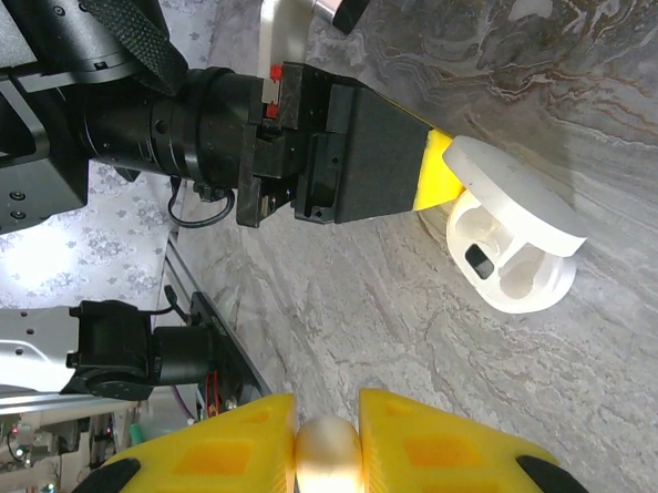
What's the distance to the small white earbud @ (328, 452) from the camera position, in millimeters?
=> approximately 87 millimeters
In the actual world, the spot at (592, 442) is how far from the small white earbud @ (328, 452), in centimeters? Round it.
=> approximately 12 centimeters
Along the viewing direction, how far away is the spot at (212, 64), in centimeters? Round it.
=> approximately 60 centimeters
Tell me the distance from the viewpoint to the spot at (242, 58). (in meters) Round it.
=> approximately 0.50 meters
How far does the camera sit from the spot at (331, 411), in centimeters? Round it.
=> approximately 29 centimeters
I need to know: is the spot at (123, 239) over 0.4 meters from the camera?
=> yep
